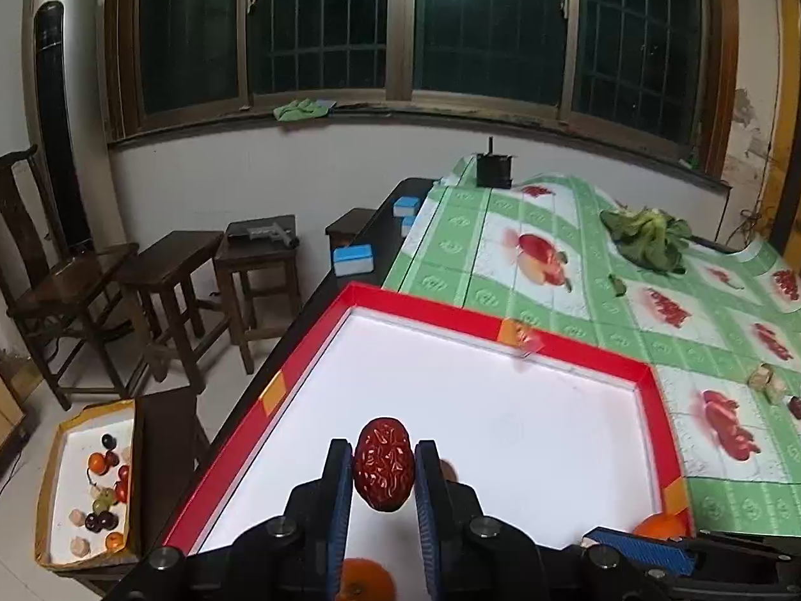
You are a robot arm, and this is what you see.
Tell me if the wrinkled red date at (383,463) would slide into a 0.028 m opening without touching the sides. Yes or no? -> yes
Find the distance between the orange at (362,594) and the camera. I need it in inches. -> roughly 5.3 in
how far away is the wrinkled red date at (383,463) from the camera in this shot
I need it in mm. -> roughly 106 mm
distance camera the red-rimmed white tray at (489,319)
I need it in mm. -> roughly 290 mm
